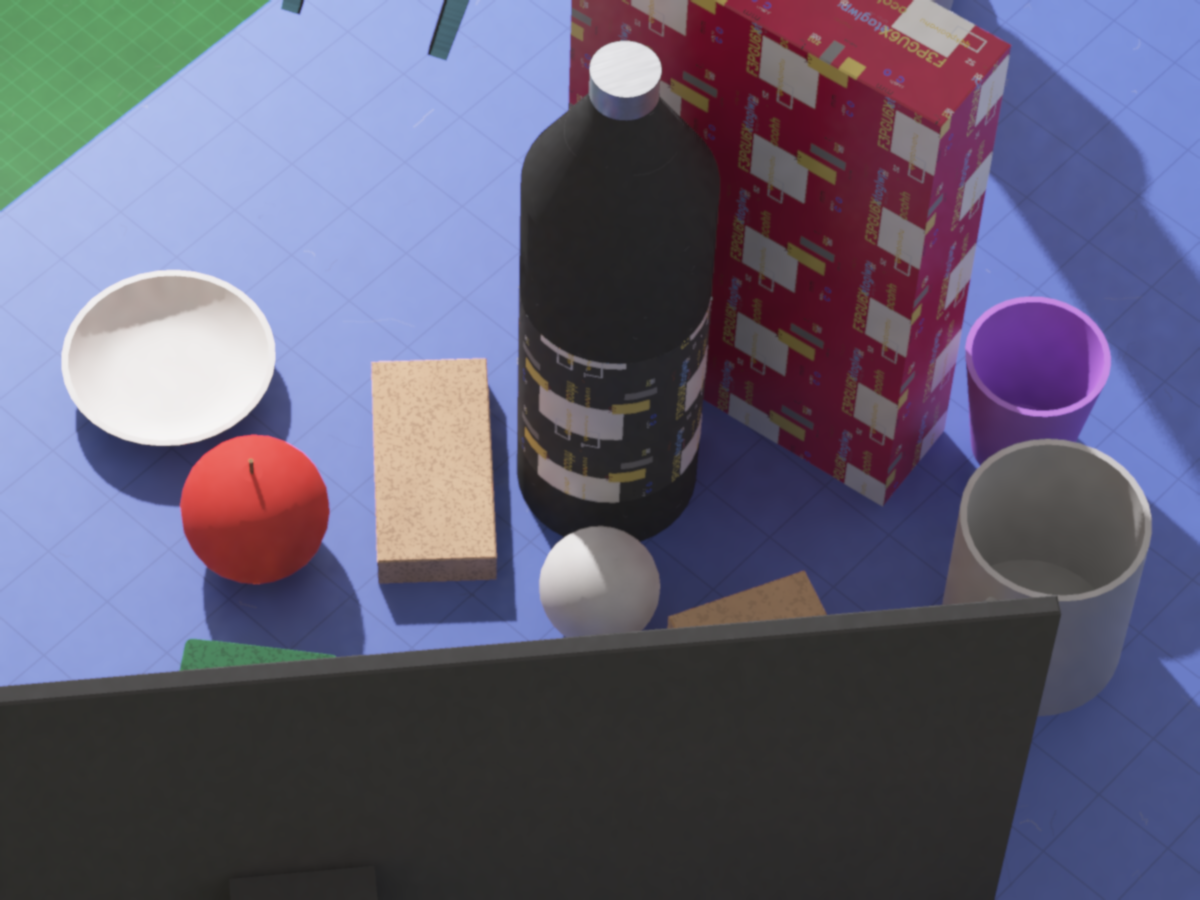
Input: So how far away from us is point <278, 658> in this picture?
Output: 1.85 m
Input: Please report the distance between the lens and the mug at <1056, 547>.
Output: 1.91 m
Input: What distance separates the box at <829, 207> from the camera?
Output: 1.79 m
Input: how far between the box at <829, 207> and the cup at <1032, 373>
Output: 0.21 m
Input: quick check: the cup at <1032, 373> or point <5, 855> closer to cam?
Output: point <5, 855>
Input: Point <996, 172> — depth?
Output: 2.06 m
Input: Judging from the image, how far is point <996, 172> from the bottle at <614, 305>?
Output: 0.37 m
